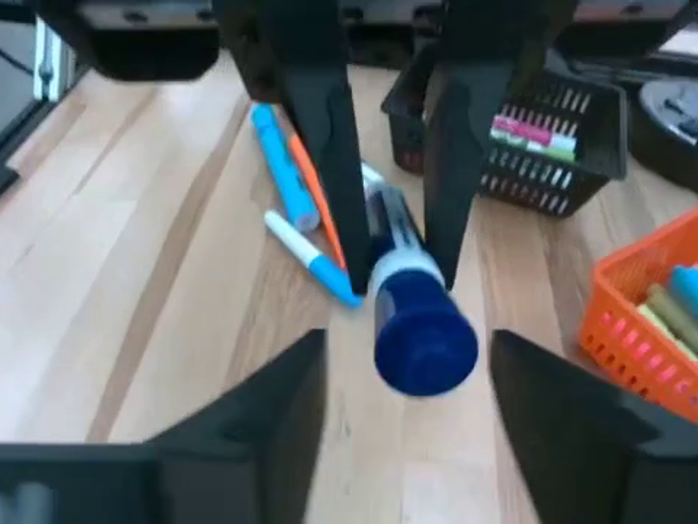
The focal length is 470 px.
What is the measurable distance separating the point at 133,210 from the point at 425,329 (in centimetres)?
27.0

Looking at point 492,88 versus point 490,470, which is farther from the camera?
point 490,470

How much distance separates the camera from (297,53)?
0.110m

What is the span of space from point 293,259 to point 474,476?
0.499 ft

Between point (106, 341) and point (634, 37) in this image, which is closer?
point (634, 37)

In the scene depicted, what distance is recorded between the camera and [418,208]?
0.317 meters

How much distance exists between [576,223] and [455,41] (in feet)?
0.819

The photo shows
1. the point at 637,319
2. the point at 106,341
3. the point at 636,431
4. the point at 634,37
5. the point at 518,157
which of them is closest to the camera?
the point at 636,431

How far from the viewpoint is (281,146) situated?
0.329 metres

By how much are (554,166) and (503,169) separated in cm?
3.1

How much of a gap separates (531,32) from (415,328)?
82mm

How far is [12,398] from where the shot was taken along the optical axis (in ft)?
0.724

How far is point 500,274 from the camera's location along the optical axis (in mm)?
286

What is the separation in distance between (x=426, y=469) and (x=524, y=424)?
140mm

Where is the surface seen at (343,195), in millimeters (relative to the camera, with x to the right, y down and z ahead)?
(-1, -16, 116)

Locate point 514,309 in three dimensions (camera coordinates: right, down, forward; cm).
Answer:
(9.6, 2.8, 27.1)

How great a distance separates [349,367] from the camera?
0.791 feet

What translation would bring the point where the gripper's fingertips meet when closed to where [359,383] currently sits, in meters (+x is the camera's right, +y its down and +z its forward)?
(-0.009, 0.042, 0.128)

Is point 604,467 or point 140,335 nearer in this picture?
point 604,467

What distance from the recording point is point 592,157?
12.64 inches

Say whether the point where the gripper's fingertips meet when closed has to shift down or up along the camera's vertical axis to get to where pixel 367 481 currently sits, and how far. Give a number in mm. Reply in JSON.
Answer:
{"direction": "down", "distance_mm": 78}

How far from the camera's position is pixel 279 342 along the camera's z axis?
0.813 ft

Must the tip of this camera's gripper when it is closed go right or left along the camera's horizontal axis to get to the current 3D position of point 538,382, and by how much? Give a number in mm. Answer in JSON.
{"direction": "right", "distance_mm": 18}

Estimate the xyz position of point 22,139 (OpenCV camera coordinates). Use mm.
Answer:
(-227, -85, 334)

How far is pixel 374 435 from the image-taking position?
0.220 m

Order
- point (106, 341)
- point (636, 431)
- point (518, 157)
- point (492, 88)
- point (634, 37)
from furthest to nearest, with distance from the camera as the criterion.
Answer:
point (518, 157)
point (106, 341)
point (634, 37)
point (492, 88)
point (636, 431)

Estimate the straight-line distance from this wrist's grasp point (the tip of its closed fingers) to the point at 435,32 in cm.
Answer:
9.0
